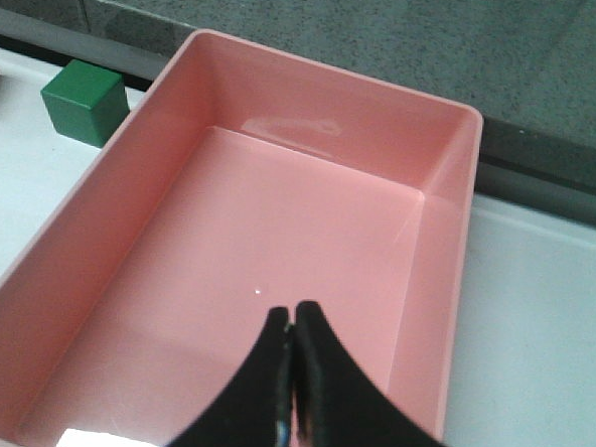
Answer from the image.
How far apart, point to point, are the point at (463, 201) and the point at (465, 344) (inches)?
4.7 in

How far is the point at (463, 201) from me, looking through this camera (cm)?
34.6 cm

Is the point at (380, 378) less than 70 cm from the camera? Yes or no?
Yes

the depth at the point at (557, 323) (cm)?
41.2 cm

